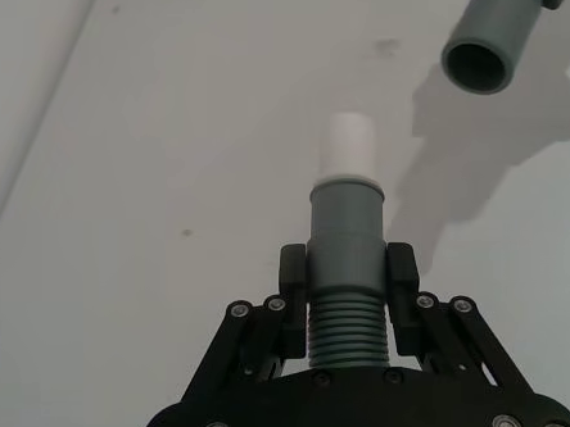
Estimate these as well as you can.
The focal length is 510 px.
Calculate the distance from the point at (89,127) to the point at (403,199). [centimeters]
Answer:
About 23.3 centimeters.
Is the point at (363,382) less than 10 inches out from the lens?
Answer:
Yep.
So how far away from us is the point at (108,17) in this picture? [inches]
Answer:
Estimated at 18.0 inches.
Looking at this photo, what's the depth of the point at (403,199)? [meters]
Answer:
I'd say 0.279 meters.
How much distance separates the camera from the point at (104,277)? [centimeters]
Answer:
I'd estimate 29.2 centimeters.
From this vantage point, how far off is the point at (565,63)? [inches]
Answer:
12.0 inches.
